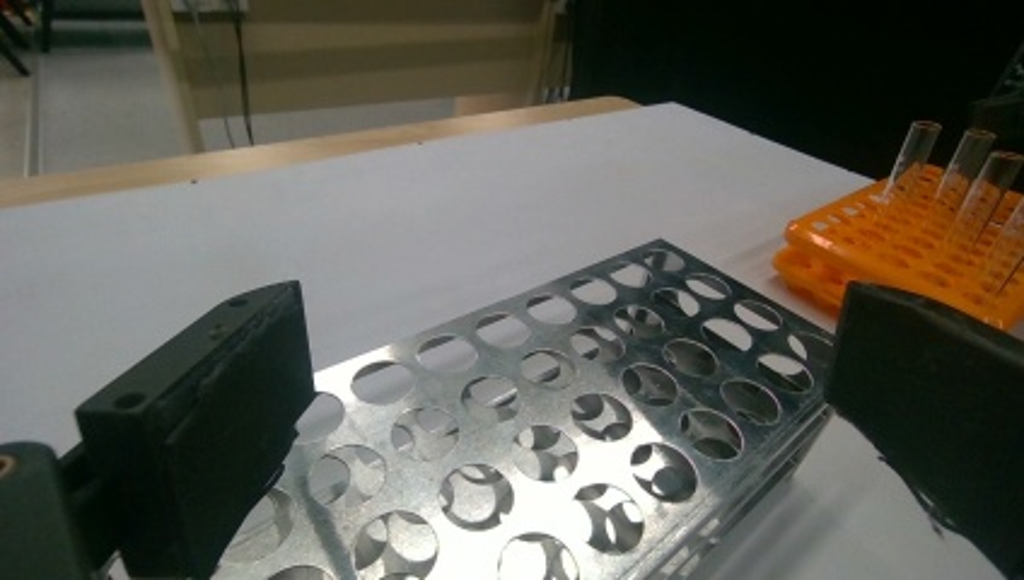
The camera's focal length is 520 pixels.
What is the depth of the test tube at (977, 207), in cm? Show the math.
Actual span ~ 6.8 cm
Edges: (952, 250), (1010, 152)
Apparent span = sqrt((1010 - 952)**2 + (250 - 152)**2) = 114 px
Depth = focal length * actual span / apparent span = 520 * 6.8 / 114 = 31.0 cm
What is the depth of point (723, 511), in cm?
14.7
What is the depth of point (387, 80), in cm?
166.5
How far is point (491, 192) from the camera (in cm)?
44.2
